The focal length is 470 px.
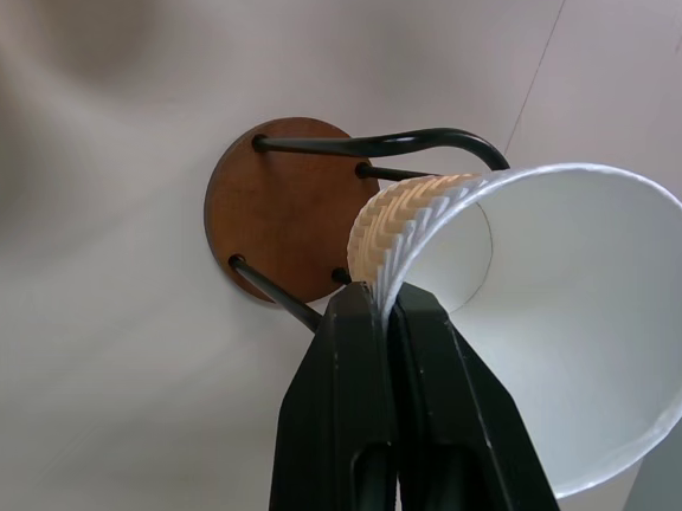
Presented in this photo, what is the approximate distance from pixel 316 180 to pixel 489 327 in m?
0.155

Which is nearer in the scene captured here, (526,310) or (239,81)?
(526,310)

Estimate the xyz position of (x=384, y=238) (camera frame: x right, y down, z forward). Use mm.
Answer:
(9, -3, 93)

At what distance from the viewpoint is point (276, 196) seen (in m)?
0.266

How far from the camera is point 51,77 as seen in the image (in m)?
0.203

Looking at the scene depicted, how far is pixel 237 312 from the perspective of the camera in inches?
11.14

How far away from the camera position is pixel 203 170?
0.250m

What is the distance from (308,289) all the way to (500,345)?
164 millimetres

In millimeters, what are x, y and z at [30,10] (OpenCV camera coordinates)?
(-133, -106, 192)

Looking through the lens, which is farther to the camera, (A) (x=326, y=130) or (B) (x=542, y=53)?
(B) (x=542, y=53)

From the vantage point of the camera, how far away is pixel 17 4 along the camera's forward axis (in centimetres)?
19.0

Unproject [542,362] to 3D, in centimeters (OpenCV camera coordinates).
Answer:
(5.1, 2.7, 12.1)

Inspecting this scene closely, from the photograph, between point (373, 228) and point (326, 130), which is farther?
point (326, 130)

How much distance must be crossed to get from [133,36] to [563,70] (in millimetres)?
330

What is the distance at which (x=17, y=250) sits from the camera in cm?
21.3

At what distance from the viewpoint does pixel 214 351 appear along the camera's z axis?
11.09 inches

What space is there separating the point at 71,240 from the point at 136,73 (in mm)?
88

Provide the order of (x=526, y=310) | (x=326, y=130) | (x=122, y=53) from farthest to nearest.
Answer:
(x=326, y=130) > (x=122, y=53) > (x=526, y=310)

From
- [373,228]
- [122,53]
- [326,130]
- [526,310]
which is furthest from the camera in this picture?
[326,130]

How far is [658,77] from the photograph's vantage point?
456 mm

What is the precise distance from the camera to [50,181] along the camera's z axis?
0.213 m

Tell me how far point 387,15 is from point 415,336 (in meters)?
0.265

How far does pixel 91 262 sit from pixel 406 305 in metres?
0.206
